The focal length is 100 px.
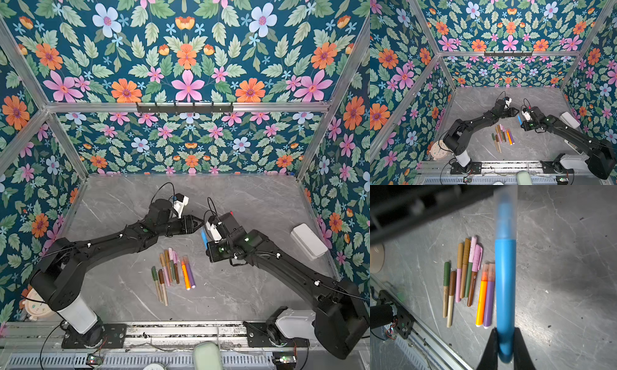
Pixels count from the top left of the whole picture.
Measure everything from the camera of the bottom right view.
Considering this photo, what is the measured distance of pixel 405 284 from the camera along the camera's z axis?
38.2cm

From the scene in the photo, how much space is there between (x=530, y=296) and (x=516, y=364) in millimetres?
150

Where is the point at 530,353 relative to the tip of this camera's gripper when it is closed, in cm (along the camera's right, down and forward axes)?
(6.4, 9.2, 10.6)

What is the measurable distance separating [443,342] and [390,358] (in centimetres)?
25.4

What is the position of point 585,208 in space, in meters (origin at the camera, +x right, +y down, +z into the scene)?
(0.156, -0.110, 0.156)

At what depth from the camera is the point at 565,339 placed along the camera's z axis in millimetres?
174

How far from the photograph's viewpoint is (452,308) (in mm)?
285

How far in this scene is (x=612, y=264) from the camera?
0.142 meters

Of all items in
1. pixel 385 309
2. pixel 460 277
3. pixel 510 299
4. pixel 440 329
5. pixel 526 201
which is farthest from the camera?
pixel 385 309

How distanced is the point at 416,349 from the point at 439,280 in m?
0.215

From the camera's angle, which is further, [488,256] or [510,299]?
[488,256]

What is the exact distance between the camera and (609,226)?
0.143 metres

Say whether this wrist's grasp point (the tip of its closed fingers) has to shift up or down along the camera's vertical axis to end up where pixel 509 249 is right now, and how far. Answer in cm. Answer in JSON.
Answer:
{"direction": "up", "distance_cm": 6.5}

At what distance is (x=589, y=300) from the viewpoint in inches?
6.18

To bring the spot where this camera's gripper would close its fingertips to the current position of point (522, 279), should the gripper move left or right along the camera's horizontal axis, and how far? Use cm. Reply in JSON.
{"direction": "right", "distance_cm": 5.0}

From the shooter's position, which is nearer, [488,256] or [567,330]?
[567,330]

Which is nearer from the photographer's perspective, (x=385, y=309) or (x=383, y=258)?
(x=385, y=309)

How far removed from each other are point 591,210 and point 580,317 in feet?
0.560

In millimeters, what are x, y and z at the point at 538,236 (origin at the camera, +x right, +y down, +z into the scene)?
(87, -75, 191)

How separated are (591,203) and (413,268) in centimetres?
47.4

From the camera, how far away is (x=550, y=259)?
182 mm

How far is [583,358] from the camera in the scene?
6.39 inches

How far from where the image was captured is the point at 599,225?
14.8 centimetres

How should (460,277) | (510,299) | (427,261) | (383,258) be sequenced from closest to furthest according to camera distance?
(510,299), (460,277), (427,261), (383,258)

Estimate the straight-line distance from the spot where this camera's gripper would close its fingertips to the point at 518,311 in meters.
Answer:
0.124

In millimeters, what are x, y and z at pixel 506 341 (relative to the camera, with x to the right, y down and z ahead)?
(10, 45, 80)

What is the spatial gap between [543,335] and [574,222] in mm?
199
